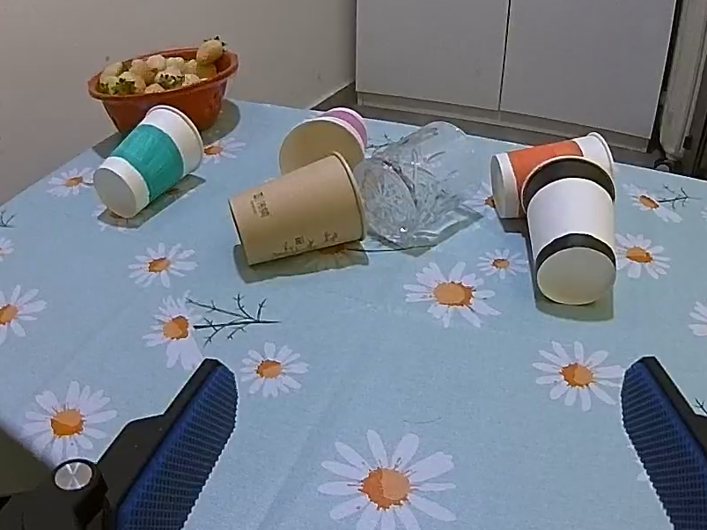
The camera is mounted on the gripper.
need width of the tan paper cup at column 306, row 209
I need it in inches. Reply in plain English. Side to side, the width of the tan paper cup at column 306, row 209 is about 2.2 inches.
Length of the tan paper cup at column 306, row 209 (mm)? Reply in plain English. The true length of the tan paper cup at column 306, row 209, not its pixel size, is 88 millimetres.
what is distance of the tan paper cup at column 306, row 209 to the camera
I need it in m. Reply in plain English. The tan paper cup at column 306, row 209 appears at a camera distance of 0.368 metres.
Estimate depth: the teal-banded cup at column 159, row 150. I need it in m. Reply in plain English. From the viewpoint of this photo, the teal-banded cup at column 159, row 150 is 0.431 metres away.
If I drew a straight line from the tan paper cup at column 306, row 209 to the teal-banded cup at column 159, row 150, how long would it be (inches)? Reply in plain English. The actual distance between the tan paper cup at column 306, row 209 and the teal-banded cup at column 159, row 150 is close to 6.8 inches.
